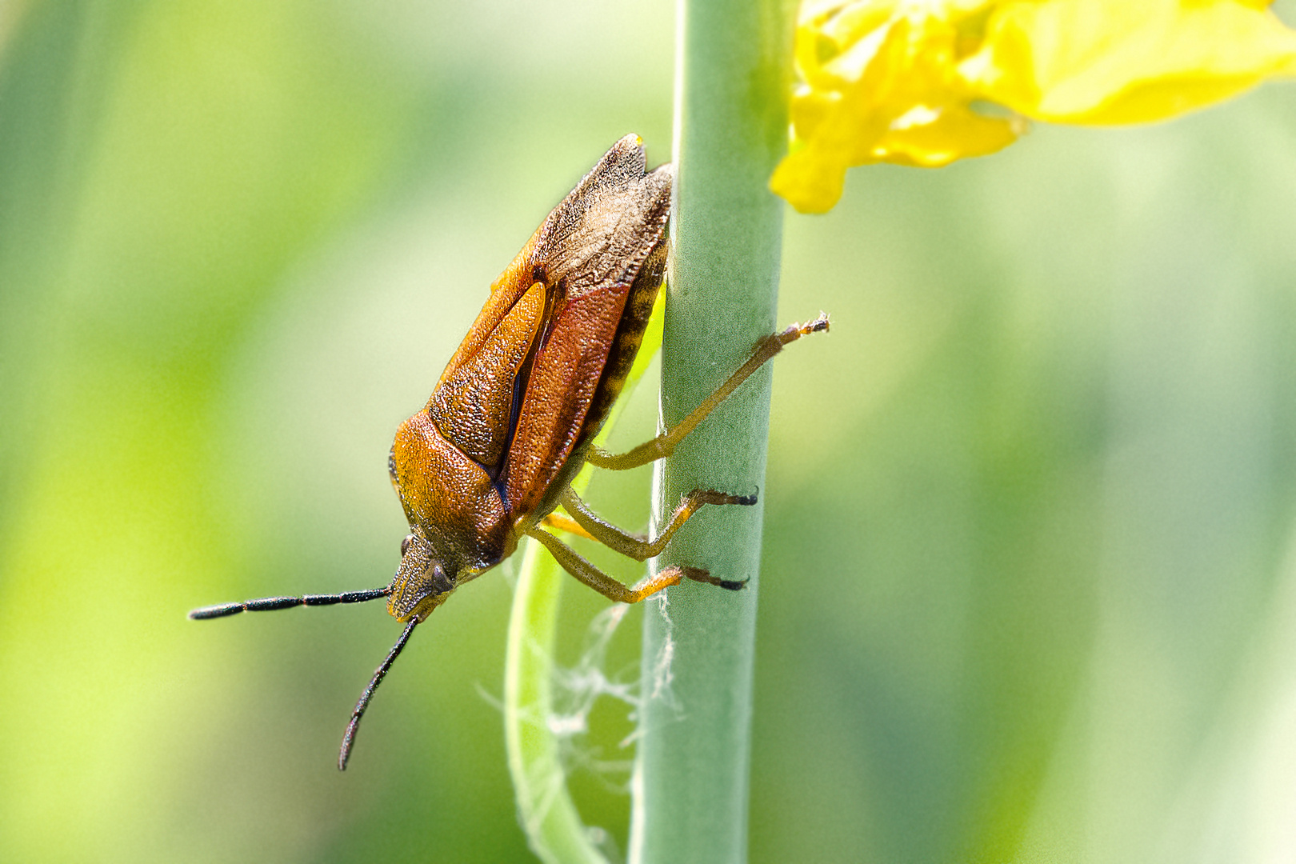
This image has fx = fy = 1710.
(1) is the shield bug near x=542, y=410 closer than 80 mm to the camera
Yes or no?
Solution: yes
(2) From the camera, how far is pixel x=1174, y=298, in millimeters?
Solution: about 41 mm
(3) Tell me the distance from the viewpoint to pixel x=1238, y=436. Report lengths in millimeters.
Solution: about 38 mm
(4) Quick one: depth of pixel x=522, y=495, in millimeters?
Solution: about 38 mm
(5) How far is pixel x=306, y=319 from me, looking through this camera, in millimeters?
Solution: about 47 mm
